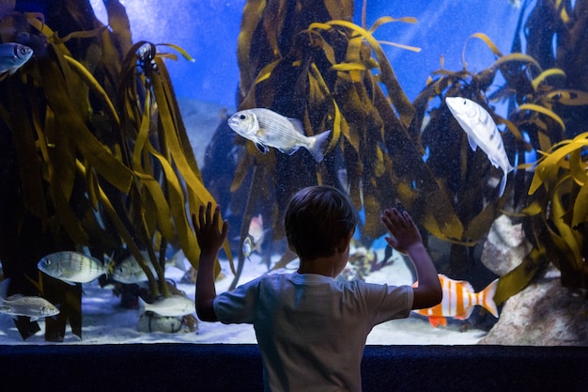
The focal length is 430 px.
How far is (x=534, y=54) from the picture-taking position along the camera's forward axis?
3670mm

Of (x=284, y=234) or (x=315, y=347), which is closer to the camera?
(x=315, y=347)

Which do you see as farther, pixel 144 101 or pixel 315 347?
pixel 144 101

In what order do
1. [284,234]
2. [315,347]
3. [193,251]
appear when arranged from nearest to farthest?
[315,347] < [193,251] < [284,234]

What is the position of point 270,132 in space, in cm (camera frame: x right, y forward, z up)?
(-16, 288, 43)

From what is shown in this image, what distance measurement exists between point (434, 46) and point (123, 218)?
2.94 m

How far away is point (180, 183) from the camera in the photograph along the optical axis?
11.3ft

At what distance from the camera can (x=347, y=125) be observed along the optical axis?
11.6 ft

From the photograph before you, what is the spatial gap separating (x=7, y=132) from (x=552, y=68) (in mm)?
4550

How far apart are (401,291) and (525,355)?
6.32 feet

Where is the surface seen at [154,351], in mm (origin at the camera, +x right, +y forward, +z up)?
(-892, 2766, -991)

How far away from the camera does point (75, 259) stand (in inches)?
120

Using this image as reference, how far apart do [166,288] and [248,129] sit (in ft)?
4.85

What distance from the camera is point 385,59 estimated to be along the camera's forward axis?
140 inches

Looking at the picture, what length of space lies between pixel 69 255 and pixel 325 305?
7.81ft

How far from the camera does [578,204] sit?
122 inches

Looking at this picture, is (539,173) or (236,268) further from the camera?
(236,268)

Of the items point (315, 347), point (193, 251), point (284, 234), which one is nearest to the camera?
point (315, 347)

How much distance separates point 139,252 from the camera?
11.0ft

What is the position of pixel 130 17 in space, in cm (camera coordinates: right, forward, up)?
(-136, 358, 148)

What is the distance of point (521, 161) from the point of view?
3674 mm

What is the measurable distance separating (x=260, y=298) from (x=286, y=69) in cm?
247

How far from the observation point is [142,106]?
11.8 ft
